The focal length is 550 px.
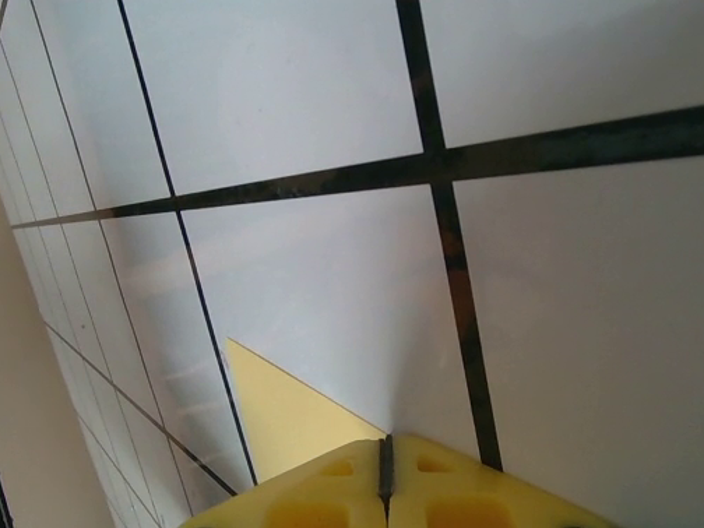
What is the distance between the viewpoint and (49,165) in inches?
11.24

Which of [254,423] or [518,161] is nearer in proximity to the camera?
[518,161]

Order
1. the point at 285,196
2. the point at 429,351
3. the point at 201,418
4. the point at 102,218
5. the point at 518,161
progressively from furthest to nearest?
the point at 102,218 → the point at 201,418 → the point at 285,196 → the point at 429,351 → the point at 518,161

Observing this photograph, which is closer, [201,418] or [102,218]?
[201,418]

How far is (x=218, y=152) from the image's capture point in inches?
4.64

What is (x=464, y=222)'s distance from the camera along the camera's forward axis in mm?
67

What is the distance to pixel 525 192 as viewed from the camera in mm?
59

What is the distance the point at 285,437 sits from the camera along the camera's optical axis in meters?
0.135

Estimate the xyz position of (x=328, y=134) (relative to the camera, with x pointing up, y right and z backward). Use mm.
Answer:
(20, -3, -84)

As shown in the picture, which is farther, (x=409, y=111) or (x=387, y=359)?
(x=387, y=359)

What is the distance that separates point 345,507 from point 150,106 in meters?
0.114

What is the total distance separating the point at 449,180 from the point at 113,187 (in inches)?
6.31

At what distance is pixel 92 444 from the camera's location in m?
0.556

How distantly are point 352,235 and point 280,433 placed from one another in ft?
0.234

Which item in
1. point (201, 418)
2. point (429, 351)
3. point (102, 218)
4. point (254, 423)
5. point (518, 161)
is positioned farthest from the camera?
point (102, 218)

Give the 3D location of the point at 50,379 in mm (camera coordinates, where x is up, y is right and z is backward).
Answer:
(-124, -324, -605)

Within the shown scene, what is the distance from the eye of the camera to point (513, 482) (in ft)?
0.235

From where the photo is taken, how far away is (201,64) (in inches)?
4.41

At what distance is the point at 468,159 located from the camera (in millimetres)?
64

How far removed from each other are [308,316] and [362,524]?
4.8 cm

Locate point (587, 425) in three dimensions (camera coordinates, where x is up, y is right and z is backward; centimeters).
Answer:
(-1.8, 2.7, -6.1)

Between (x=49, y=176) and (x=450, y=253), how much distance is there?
0.939ft

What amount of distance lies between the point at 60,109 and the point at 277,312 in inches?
6.55
